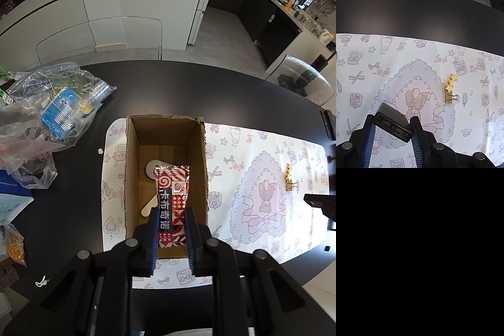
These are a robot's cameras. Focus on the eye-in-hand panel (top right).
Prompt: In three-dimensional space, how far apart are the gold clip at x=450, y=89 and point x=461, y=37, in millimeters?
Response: I'd say 170 mm.

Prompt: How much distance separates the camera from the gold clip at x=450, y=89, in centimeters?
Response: Close to 37.1 cm.

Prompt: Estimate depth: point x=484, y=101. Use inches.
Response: I'd say 16.0 in.

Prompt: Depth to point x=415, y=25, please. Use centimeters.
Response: It's roughly 38.1 cm from the lens.

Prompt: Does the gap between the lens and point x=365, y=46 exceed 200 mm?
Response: Yep.

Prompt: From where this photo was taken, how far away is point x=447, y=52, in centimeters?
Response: About 39.3 cm.

